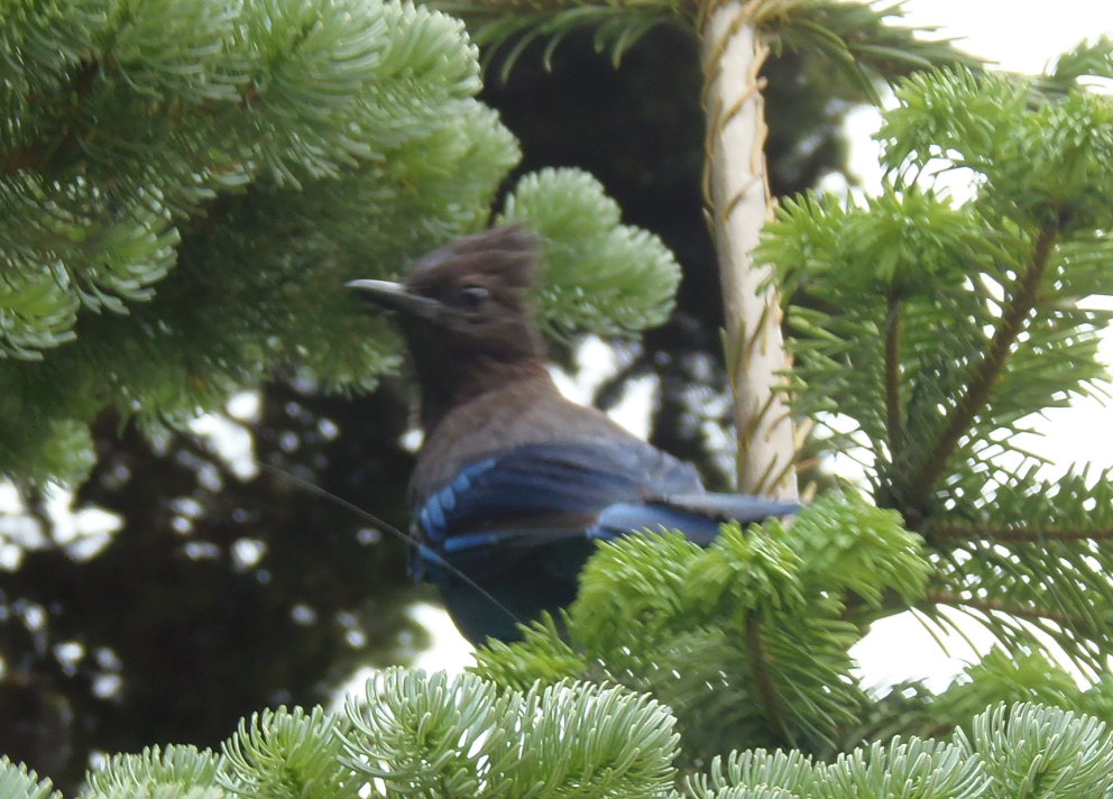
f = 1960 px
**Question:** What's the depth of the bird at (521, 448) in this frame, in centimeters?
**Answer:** About 72.9 cm from the camera.

